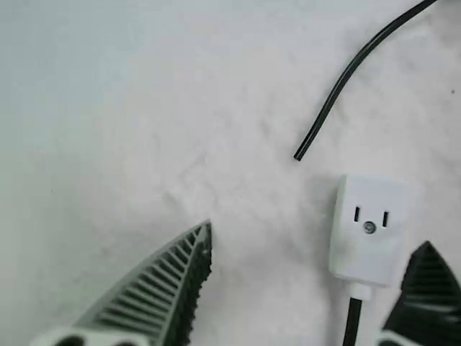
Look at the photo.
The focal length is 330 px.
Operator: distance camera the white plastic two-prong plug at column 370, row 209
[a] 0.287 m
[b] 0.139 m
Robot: b
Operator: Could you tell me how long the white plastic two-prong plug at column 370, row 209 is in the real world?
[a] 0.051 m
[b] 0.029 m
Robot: a
